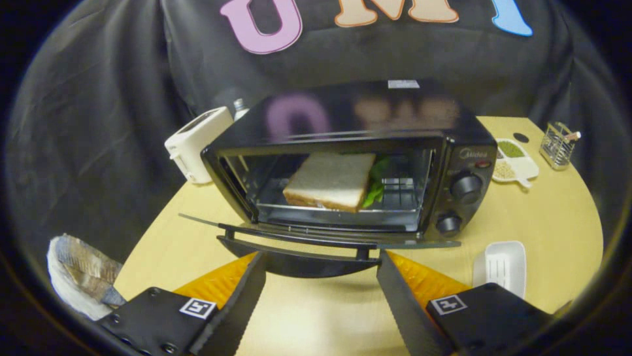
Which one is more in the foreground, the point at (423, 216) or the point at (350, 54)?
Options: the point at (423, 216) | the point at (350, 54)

the point at (423, 216)

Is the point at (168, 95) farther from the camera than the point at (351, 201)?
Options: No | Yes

Yes

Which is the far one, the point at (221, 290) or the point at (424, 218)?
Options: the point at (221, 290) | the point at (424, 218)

the point at (424, 218)

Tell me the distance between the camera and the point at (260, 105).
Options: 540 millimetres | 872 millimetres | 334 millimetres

334 millimetres

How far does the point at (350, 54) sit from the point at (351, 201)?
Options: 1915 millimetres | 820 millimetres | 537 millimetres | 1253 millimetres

537 millimetres

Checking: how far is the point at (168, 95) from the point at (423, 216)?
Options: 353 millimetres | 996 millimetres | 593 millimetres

996 millimetres

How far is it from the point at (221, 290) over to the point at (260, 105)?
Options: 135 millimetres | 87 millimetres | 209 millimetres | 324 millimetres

324 millimetres

